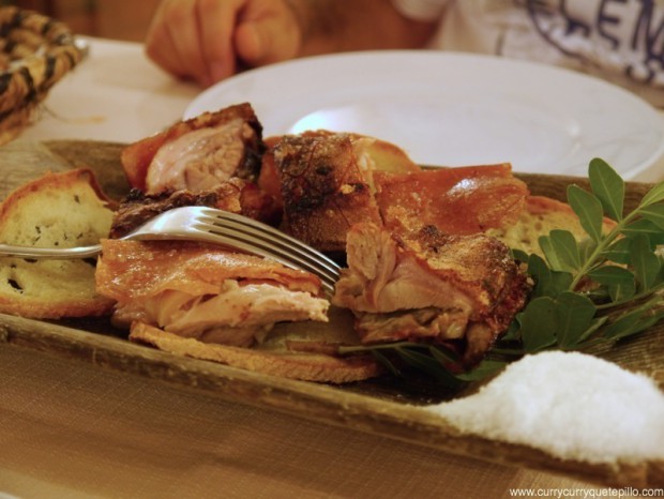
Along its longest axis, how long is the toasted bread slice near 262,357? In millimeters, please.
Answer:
87mm
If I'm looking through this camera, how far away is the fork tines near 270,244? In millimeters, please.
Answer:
443mm
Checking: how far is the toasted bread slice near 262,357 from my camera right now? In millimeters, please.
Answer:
408mm
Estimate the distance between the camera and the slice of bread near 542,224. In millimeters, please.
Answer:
483mm
